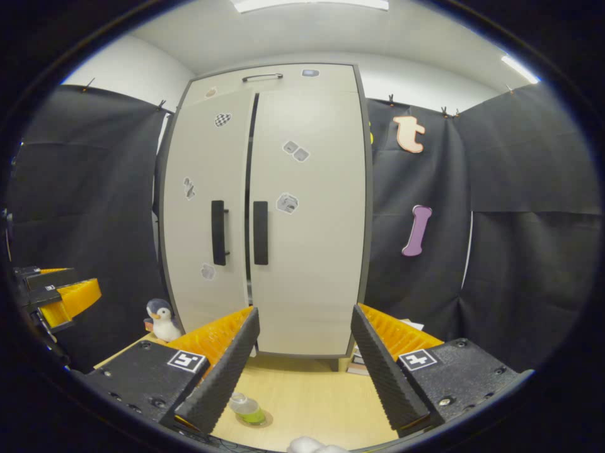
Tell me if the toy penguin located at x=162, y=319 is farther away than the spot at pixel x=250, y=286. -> yes
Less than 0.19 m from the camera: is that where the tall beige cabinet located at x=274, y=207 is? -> no
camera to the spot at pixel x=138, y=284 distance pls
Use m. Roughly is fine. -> 0.86 m
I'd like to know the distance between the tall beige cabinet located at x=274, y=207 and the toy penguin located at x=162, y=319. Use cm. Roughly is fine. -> 67 cm
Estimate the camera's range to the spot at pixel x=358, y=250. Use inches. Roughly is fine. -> 17 in
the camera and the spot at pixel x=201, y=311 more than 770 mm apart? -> no
